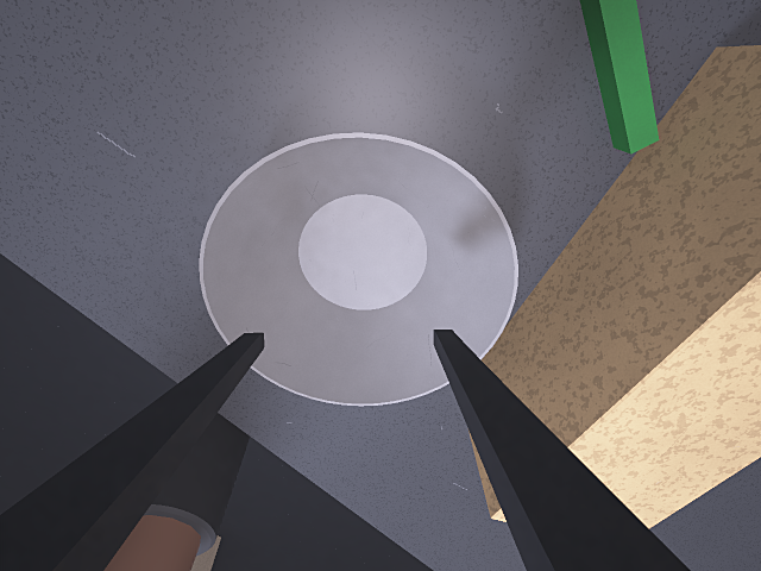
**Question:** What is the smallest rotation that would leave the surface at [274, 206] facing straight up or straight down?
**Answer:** 50°

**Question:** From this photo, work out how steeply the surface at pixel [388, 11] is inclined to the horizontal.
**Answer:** 0°

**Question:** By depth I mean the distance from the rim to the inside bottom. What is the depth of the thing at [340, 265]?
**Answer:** 4.0 centimetres

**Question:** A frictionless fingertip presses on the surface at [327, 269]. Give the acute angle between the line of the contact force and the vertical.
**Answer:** 0°

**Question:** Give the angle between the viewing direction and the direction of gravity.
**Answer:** 31°

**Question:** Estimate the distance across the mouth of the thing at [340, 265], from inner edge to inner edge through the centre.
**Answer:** 13.0 centimetres

